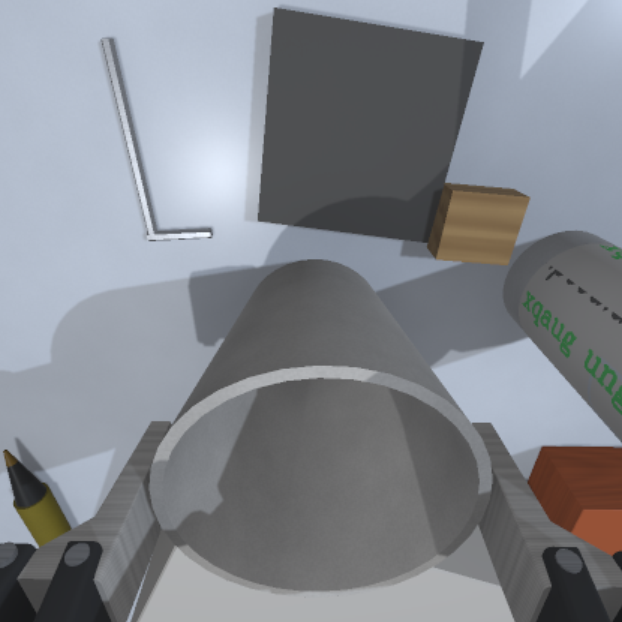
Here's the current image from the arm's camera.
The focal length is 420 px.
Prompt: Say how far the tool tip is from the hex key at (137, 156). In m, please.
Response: 0.114 m

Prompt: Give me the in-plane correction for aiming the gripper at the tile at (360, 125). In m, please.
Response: 0.012 m to the right and 0.084 m up

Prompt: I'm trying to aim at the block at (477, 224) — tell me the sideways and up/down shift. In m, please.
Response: 0.054 m to the right and 0.053 m up

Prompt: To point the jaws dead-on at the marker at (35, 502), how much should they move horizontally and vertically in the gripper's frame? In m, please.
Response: 0.142 m to the left and 0.089 m down

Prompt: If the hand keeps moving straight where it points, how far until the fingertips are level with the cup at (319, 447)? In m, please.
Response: 0.024 m

